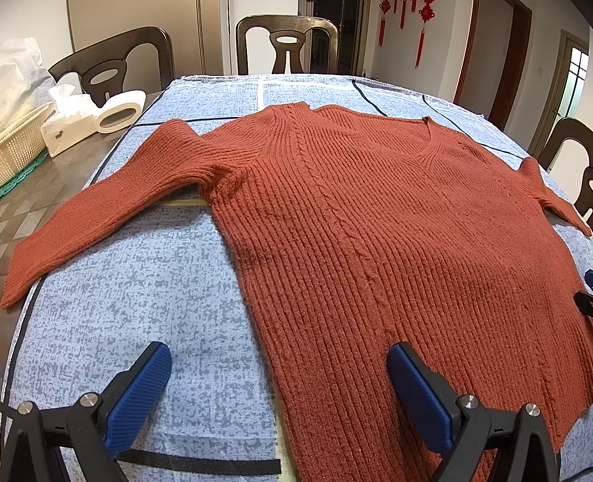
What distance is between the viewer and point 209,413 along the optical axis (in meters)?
0.084

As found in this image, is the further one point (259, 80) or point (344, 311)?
point (259, 80)

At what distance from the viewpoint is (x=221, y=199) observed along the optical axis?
0.526 feet

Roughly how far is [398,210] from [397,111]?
0.899 ft

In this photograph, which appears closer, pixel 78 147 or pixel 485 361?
pixel 485 361

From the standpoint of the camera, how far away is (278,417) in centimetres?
8.7

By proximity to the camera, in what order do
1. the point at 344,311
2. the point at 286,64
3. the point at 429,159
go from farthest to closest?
the point at 286,64 → the point at 429,159 → the point at 344,311

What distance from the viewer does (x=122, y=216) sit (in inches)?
5.56

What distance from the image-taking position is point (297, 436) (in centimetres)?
7.8

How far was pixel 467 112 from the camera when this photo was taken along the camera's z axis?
1.565 ft

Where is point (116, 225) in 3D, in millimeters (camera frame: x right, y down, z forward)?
(-113, -13, 140)

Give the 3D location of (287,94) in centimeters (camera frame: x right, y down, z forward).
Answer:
(-1.0, -22.1, 35.5)

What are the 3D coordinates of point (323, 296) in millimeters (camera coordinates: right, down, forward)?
(13, 25, 120)

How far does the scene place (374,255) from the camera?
136 mm

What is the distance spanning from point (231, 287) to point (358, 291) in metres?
0.062

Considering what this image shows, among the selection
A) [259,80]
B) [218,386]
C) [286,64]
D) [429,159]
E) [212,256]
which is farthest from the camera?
[286,64]

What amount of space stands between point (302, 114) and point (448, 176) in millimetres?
168

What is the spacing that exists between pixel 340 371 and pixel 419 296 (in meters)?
0.057

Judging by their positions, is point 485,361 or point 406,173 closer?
point 485,361

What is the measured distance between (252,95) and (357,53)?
3.393 meters

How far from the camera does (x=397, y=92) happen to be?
43.8 centimetres

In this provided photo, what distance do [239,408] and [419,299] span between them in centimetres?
9.8

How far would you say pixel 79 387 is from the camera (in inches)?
3.06
